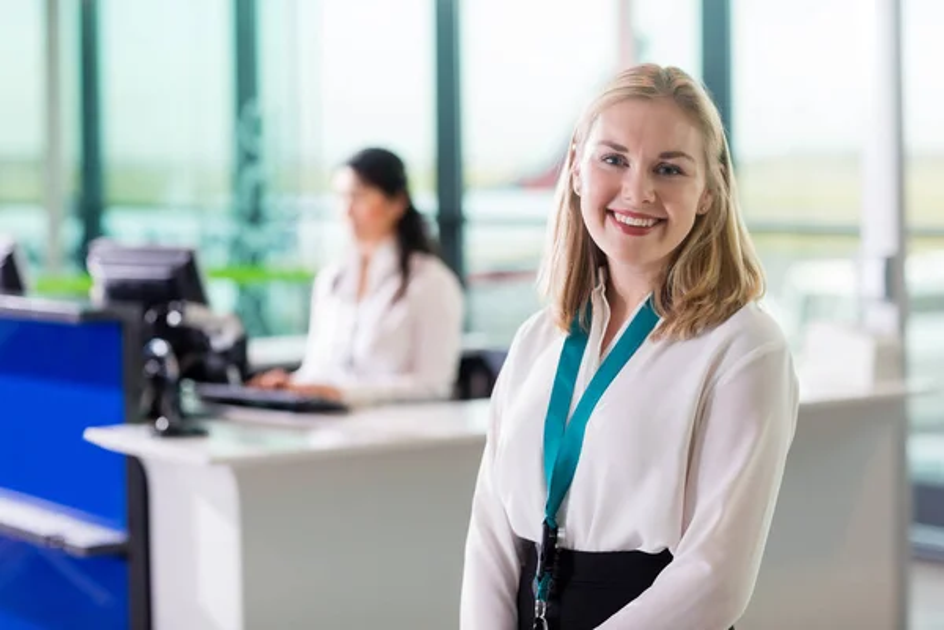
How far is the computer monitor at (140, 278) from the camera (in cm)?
451.6
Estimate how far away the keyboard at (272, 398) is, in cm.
426.6
